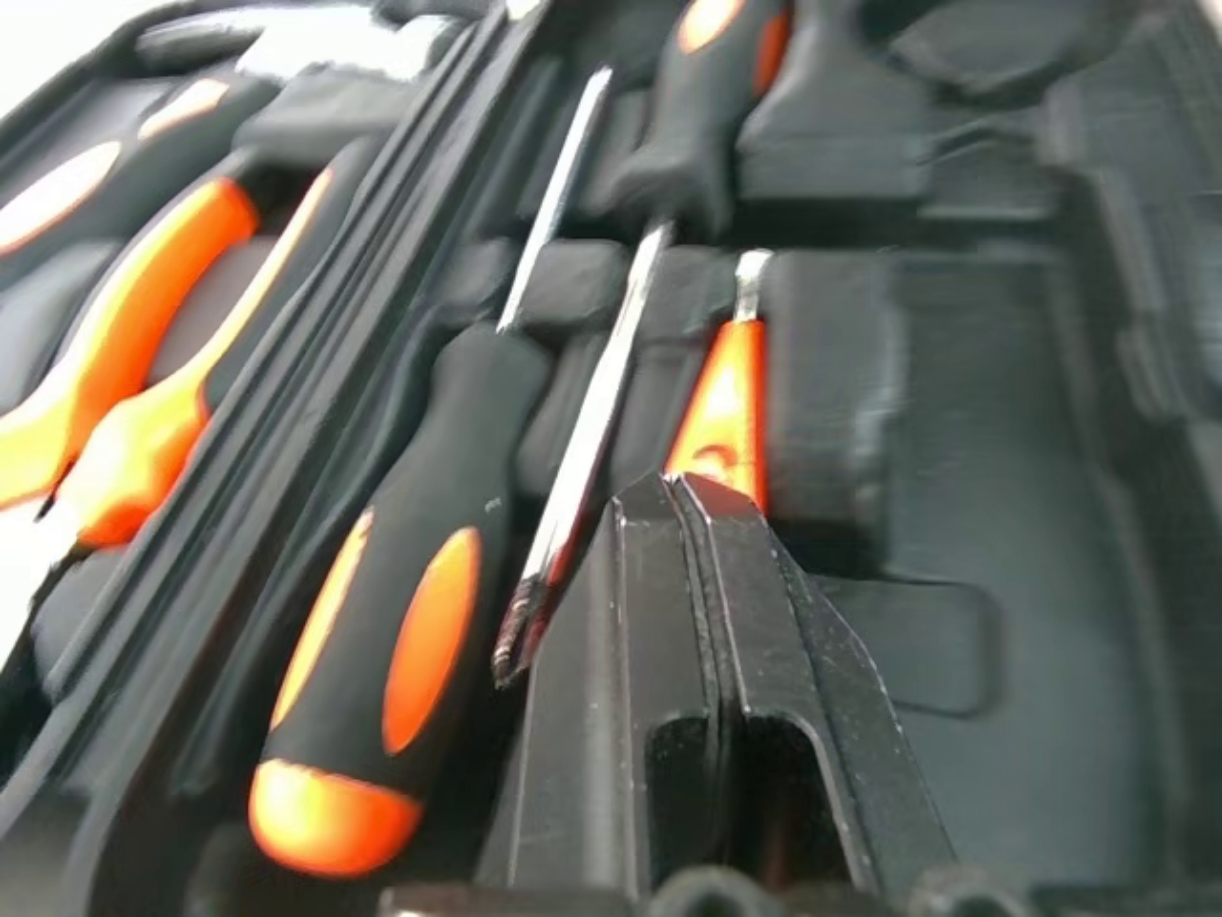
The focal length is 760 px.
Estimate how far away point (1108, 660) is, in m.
0.099
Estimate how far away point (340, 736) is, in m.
0.092
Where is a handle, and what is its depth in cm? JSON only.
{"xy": [392, 650], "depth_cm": 9.8}
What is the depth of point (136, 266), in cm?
15.1
